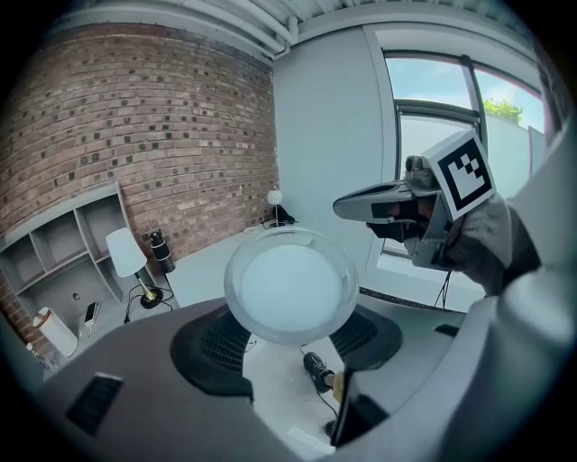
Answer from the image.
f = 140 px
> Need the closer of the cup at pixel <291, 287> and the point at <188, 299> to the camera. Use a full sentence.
When the cup at pixel <291, 287> and the point at <188, 299> are compared by distance to the camera, the closer is the cup at pixel <291, 287>.
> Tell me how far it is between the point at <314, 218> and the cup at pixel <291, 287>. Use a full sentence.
The actual distance between the point at <314, 218> and the cup at pixel <291, 287> is close to 52.8 inches.
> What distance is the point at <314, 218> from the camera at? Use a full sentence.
The point at <314, 218> appears at a camera distance of 53.8 inches.
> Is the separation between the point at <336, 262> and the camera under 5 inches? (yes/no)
Yes
